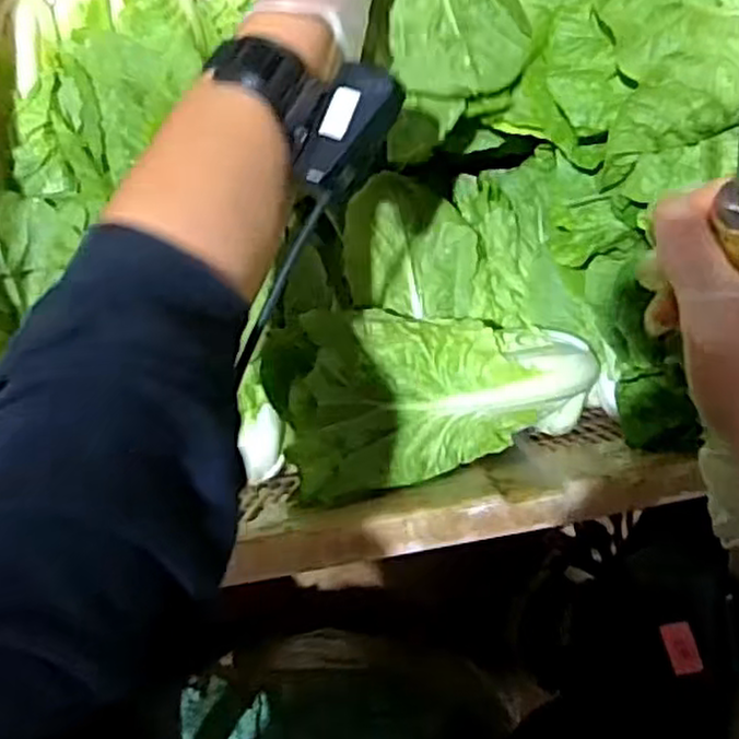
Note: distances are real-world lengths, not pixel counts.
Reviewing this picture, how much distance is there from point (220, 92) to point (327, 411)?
0.214 meters

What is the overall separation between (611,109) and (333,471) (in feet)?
0.878

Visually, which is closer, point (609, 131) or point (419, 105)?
point (609, 131)

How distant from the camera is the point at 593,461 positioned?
0.505 m

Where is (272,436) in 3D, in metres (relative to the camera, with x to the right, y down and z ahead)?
(-0.069, 0.047, 0.587)

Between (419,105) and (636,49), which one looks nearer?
(636,49)

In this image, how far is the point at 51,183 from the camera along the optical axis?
21.82 inches

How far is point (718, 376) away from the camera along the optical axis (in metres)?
0.276

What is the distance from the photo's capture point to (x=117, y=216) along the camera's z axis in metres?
0.329

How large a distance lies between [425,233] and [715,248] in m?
0.297

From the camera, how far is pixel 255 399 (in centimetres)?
57.1

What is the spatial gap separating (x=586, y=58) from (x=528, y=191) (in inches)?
6.65

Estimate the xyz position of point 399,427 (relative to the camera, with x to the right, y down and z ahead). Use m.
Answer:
(0.021, 0.035, 0.503)

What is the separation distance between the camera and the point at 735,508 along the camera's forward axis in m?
0.296

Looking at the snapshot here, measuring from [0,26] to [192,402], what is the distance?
433 mm

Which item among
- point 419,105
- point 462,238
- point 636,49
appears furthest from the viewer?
point 462,238

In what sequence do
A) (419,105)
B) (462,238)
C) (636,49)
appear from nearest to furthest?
(636,49) < (419,105) < (462,238)

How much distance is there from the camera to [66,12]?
57.5cm

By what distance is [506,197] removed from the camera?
1.848ft

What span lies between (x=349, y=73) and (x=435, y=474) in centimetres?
25.9

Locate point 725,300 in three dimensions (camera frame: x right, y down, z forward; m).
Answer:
(0.129, -0.026, 0.267)

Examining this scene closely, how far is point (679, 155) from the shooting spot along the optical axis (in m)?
0.393
